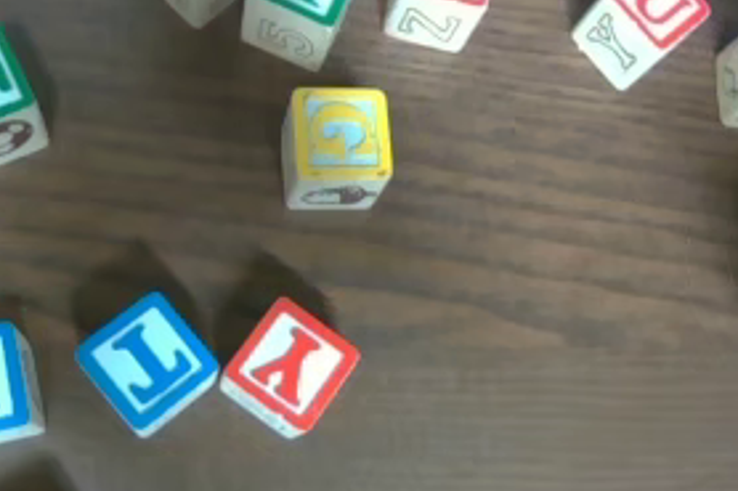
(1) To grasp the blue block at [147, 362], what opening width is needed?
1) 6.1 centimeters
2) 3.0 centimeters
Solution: 2
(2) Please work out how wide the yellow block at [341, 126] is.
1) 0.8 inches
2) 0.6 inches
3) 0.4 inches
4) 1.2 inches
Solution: 4
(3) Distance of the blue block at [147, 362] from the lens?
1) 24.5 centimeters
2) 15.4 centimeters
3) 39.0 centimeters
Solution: 1
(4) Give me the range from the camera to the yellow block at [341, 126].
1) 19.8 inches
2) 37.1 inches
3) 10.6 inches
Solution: 3
